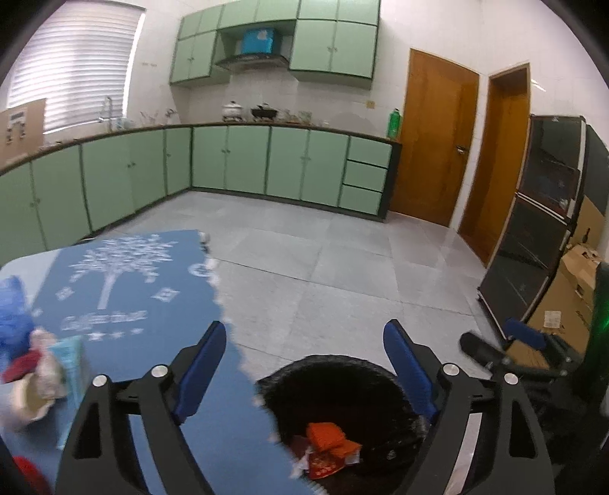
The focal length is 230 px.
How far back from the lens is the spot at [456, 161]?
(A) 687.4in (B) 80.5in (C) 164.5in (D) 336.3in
(B) 80.5in
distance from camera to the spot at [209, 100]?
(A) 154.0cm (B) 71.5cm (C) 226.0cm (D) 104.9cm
(C) 226.0cm
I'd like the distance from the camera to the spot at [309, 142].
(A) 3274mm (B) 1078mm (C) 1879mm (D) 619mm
(C) 1879mm
